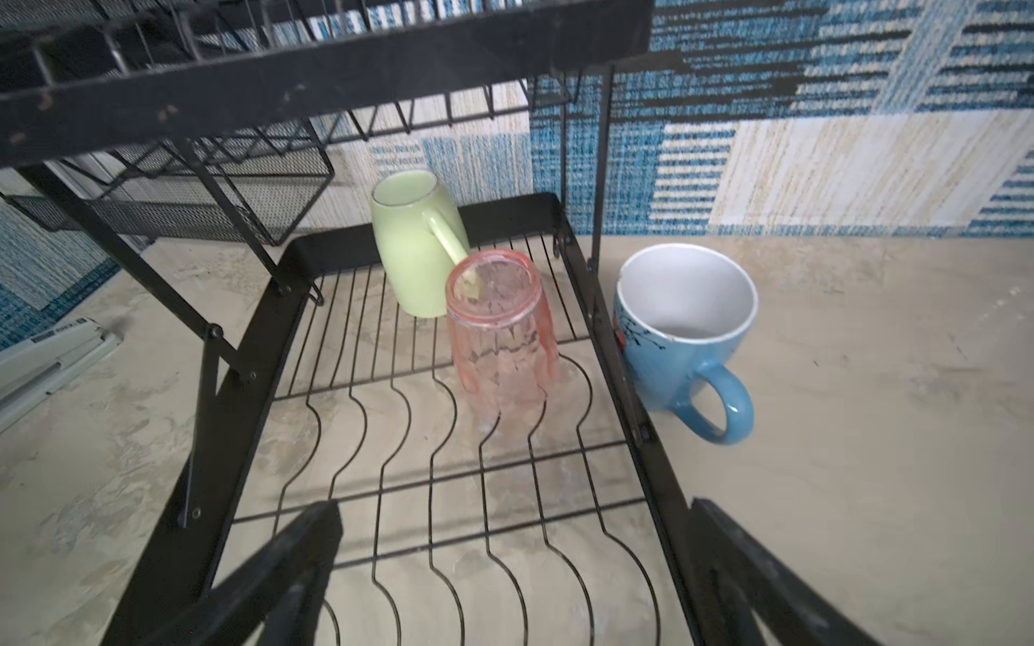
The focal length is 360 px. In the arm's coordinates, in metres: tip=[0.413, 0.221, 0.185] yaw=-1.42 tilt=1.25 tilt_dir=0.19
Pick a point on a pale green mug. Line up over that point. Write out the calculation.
Pale green mug: pixel (418, 225)
Spot straight below the gripper: (545, 627)
Offset right in the image ~ -0.081 m
Offset up in the image ~ 0.220 m
Image right, in the arm's axes = (cos(yaw), sin(yaw)) = (cos(-1.42), sin(-1.42)) = (0.150, -0.989)
Image up, in the arm's axes = (-sin(yaw), cos(yaw)) = (0.989, 0.150)
Move = offset right * image right + offset up * image up = -0.081 * (0.150, -0.989) + 0.220 * (0.989, 0.150) = (0.205, 0.113) m
Target = tip + move = (0.413, 0.221) + (0.205, 0.113) = (0.618, 0.334) m
Distance to move = sqrt(0.205**2 + 0.113**2) = 0.234 m
Lined up before moving (within 0.02 m)? 0.234 >= 0.02, so no
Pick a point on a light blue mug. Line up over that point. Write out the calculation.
Light blue mug: pixel (687, 294)
Spot straight below the gripper: (545, 627)
Offset right in the image ~ 0.117 m
Offset up in the image ~ 0.168 m
Image right, in the arm's axes = (cos(yaw), sin(yaw)) = (cos(-1.42), sin(-1.42)) = (0.150, -0.989)
Image up, in the arm's axes = (-sin(yaw), cos(yaw)) = (0.989, 0.150)
Move = offset right * image right + offset up * image up = 0.117 * (0.150, -0.989) + 0.168 * (0.989, 0.150) = (0.184, -0.091) m
Target = tip + move = (0.413, 0.221) + (0.184, -0.091) = (0.597, 0.130) m
Distance to move = sqrt(0.184**2 + (-0.091)**2) = 0.205 m
Lined up before moving (within 0.02 m)? 0.205 >= 0.02, so no
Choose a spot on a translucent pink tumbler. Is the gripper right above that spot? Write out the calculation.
Translucent pink tumbler: pixel (501, 321)
Spot straight below the gripper: (545, 627)
Offset right in the image ~ -0.014 m
Offset up in the image ~ 0.126 m
Image right, in the arm's axes = (cos(yaw), sin(yaw)) = (cos(-1.42), sin(-1.42)) = (0.150, -0.989)
Image up, in the arm's axes = (-sin(yaw), cos(yaw)) = (0.989, 0.150)
Move = offset right * image right + offset up * image up = -0.014 * (0.150, -0.989) + 0.126 * (0.989, 0.150) = (0.123, 0.033) m
Target = tip + move = (0.413, 0.221) + (0.123, 0.033) = (0.536, 0.254) m
Distance to move = sqrt(0.123**2 + 0.033**2) = 0.127 m
Lined up (within 0.02 m)? 0.127 >= 0.02, so no
